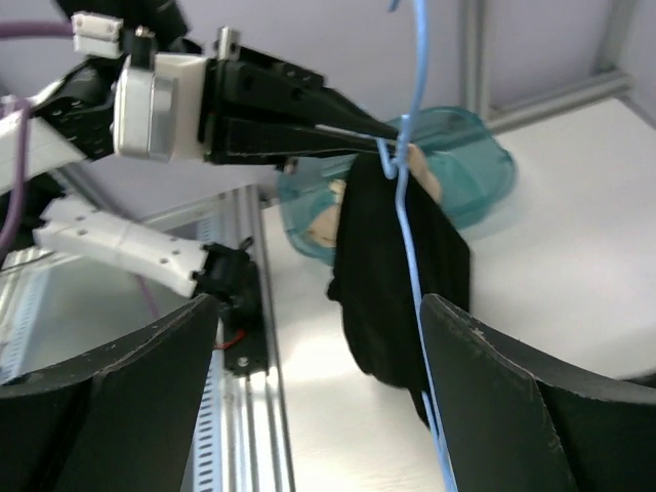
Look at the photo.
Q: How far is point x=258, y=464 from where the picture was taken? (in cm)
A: 51.2cm
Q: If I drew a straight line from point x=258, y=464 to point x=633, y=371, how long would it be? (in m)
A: 0.473m
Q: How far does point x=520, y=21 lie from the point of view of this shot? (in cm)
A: 67.2cm
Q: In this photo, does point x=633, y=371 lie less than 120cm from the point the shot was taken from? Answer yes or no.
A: yes
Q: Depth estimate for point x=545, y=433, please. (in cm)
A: 6.8cm
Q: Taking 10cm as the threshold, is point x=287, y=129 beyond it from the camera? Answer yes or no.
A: yes
